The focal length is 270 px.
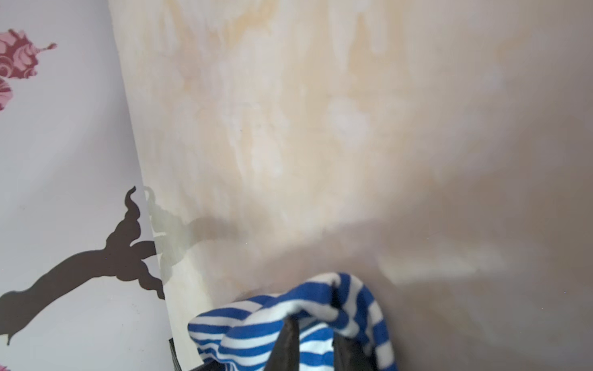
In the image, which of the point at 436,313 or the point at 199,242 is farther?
the point at 199,242

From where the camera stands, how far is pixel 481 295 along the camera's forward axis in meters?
0.06

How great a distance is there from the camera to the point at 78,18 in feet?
1.46

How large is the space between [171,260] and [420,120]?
40.8cm

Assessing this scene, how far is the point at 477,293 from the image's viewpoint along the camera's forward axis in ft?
0.20

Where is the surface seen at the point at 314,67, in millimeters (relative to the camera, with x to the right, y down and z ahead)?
(6, -37, 89)

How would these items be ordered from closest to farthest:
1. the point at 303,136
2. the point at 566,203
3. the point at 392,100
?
the point at 566,203 → the point at 392,100 → the point at 303,136

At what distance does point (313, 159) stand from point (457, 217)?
0.05m

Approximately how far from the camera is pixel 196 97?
0.19 meters

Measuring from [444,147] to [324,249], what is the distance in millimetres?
59

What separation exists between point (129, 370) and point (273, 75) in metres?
0.71

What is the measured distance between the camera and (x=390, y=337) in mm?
85

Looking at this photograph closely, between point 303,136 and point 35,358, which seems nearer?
point 303,136

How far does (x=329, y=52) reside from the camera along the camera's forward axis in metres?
0.08

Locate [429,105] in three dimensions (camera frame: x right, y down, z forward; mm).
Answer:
(31, -18, 60)

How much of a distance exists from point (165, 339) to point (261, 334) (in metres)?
0.63

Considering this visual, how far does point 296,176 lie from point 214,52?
0.09 meters

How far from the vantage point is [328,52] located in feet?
0.27

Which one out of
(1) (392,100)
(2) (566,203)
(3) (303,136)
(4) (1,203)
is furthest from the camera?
(4) (1,203)

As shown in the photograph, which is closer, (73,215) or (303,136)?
(303,136)

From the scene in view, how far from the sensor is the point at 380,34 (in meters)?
0.07

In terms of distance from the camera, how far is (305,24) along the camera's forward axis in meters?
0.09

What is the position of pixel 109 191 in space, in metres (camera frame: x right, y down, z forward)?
(-0.333, 0.010, 0.515)
